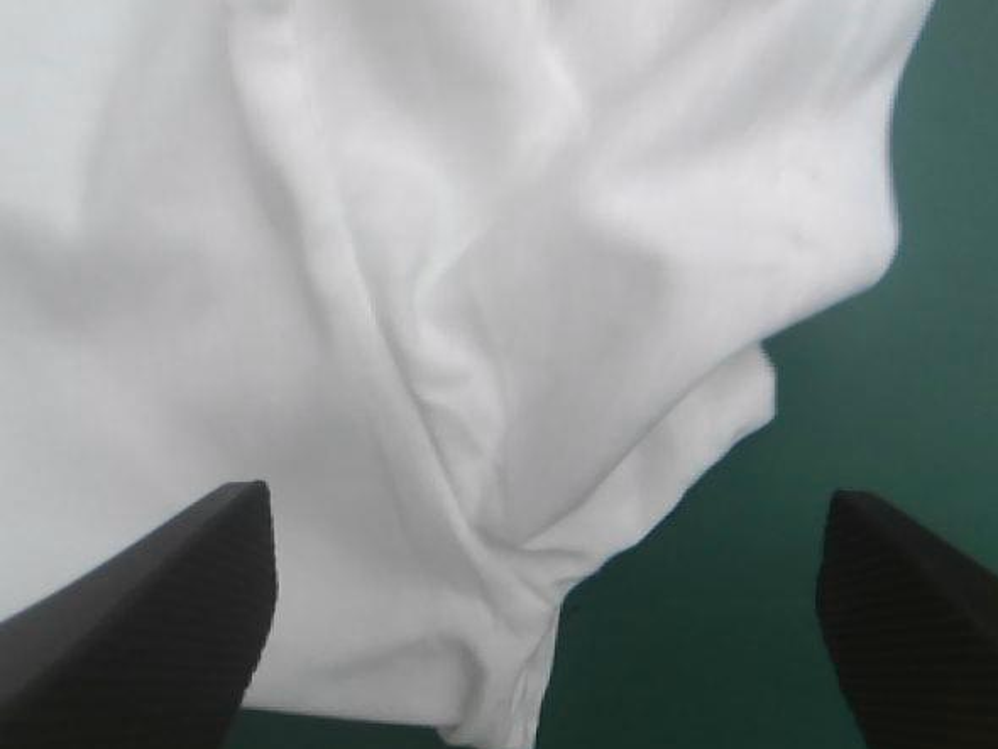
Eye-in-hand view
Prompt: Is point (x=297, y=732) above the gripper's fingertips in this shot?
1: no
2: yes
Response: 1

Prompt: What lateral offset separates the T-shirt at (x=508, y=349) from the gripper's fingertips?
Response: left by 0.9 cm

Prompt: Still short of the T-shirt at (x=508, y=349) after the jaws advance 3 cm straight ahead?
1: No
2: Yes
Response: 2

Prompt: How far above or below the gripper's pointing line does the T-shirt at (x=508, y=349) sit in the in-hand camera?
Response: up by 0.2 cm

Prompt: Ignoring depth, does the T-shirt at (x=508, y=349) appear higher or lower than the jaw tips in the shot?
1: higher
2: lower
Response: 1

